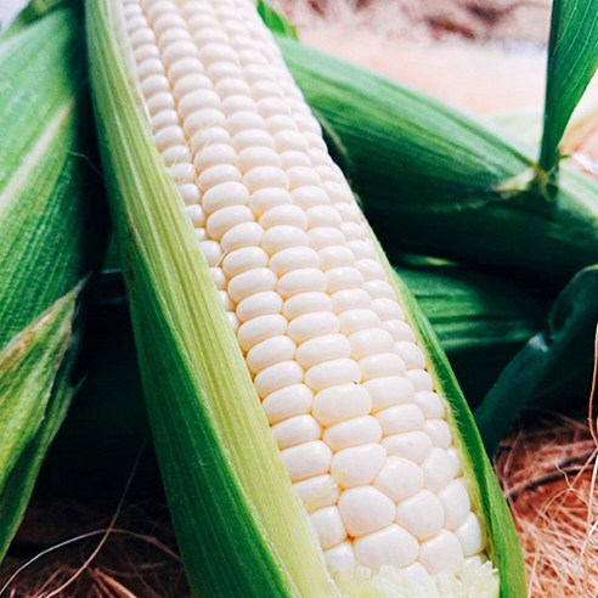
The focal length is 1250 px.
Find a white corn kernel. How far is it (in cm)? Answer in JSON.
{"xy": [387, 548], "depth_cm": 21.6}
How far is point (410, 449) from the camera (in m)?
0.225
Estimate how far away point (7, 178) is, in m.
0.260
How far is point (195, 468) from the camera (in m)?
0.225
